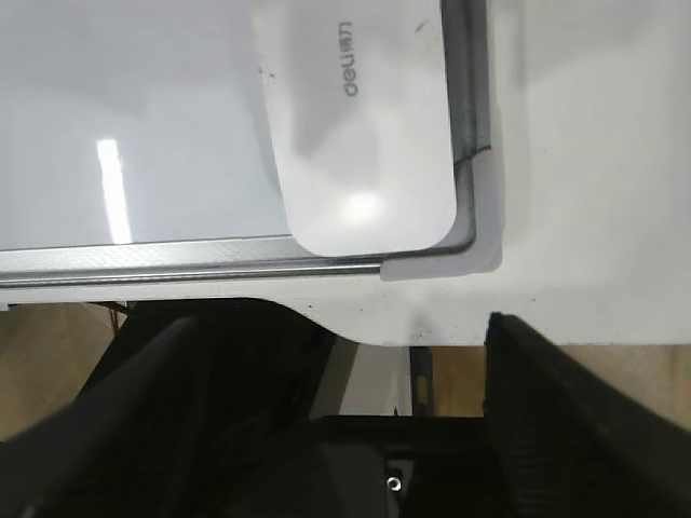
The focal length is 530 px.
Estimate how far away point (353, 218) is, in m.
0.192
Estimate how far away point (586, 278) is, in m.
0.222
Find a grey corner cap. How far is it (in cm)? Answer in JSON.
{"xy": [481, 239], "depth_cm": 20.8}
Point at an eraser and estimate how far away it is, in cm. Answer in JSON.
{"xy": [362, 120], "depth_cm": 17.9}
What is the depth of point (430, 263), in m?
0.212
